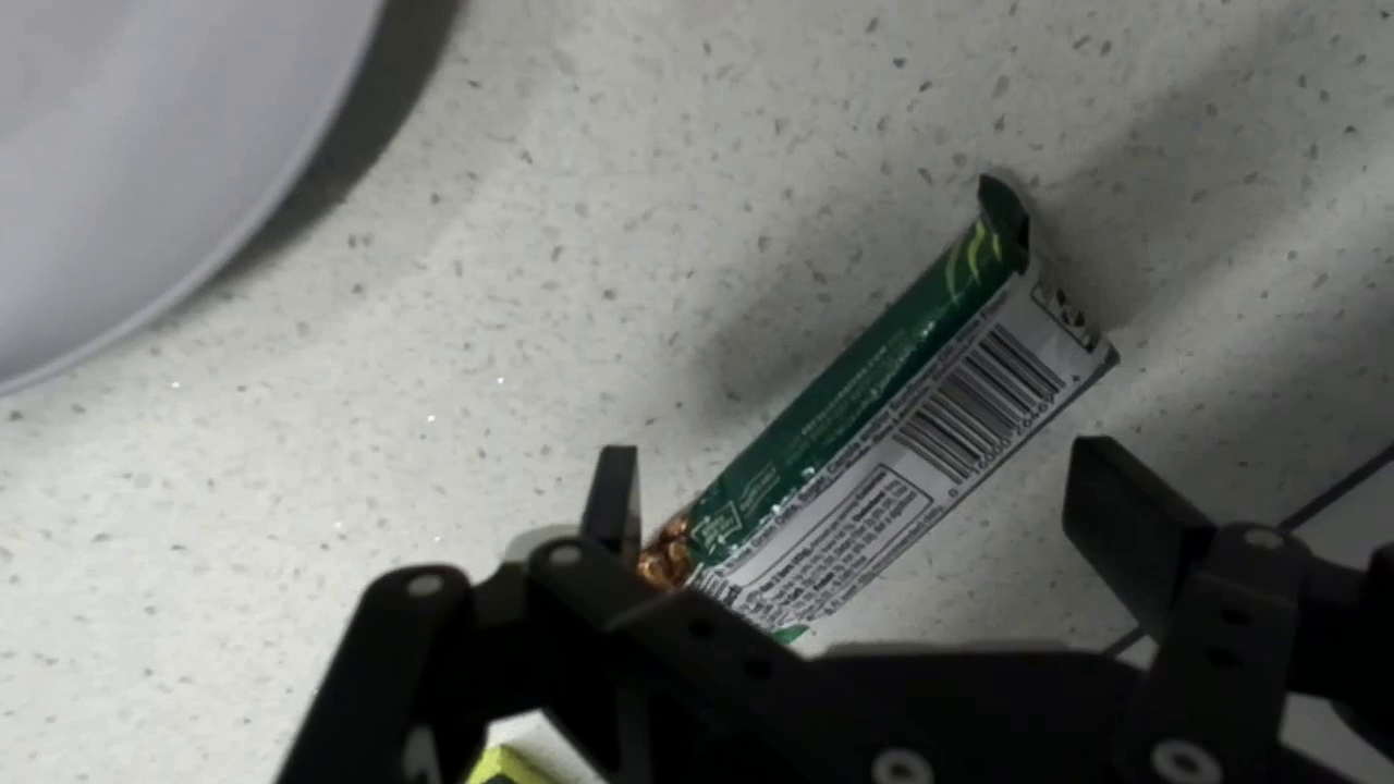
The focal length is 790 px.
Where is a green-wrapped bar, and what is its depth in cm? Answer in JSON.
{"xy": [861, 437], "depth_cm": 16.9}
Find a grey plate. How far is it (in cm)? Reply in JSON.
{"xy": [141, 162], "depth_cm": 13.5}
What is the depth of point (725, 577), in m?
0.186
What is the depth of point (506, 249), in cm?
16.0
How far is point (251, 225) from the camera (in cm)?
13.3
